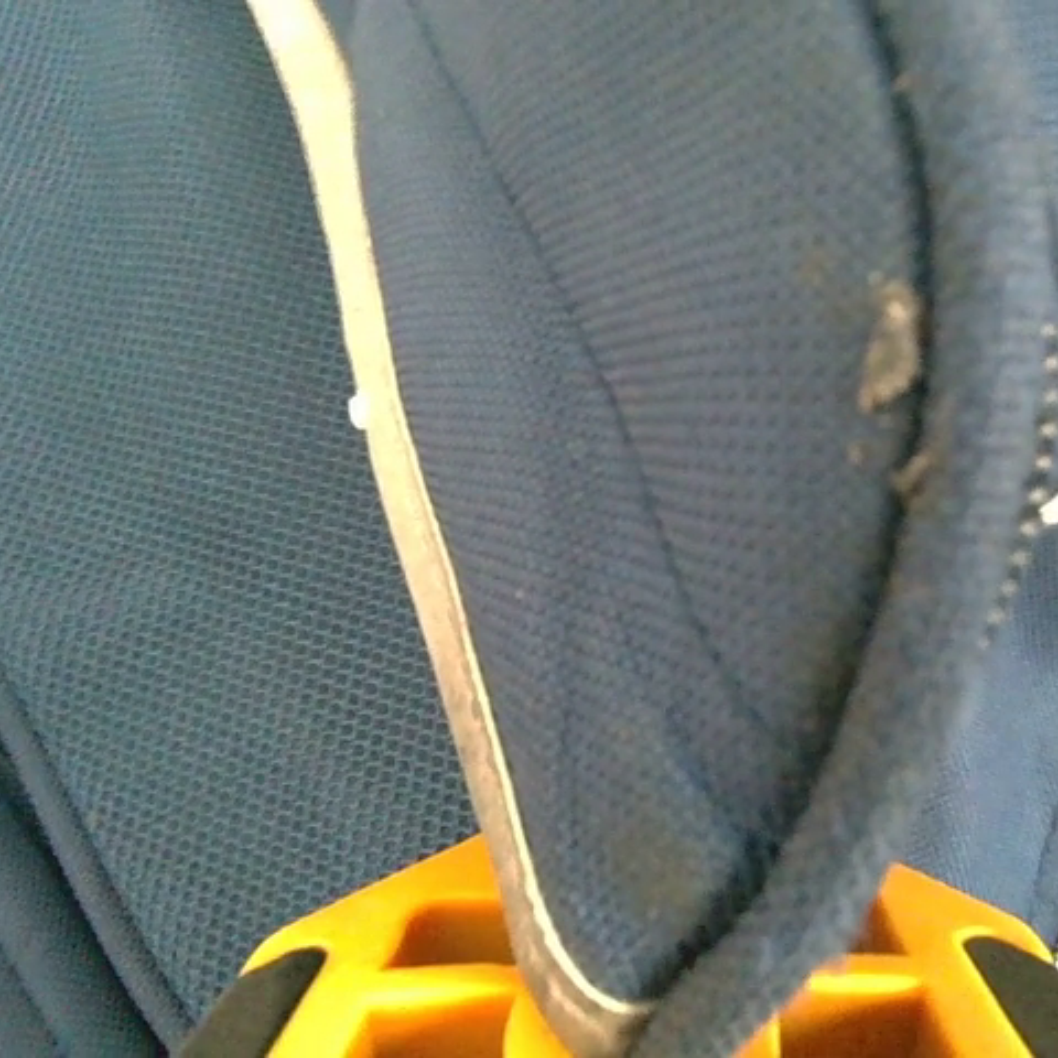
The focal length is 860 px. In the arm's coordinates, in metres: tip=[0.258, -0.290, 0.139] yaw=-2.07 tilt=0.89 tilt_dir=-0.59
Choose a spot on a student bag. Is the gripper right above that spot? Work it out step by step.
Student bag: at (657, 441)
Going straight down, the gripper lands at: (633, 837)
Gap right in the image ~ -0.003 m
Gap up in the image ~ 0.025 m
Image right, in the arm's axes = (cos(yaw), sin(yaw)) = (cos(-2.07), sin(-2.07)) = (-0.479, -0.878)
Image up, in the arm's axes = (-sin(yaw), cos(yaw)) = (0.878, -0.479)
Move = gap right * image right + gap up * image up = -0.003 * (-0.479, -0.878) + 0.025 * (0.878, -0.479) = (0.023, -0.009) m
Goal = tip + move = (0.258, -0.290) + (0.023, -0.009) = (0.281, -0.299) m
Distance to move = sqrt(0.023**2 + (-0.009)**2) = 0.025 m
Lined up (within 0.02 m)? 0.025 >= 0.02, so no
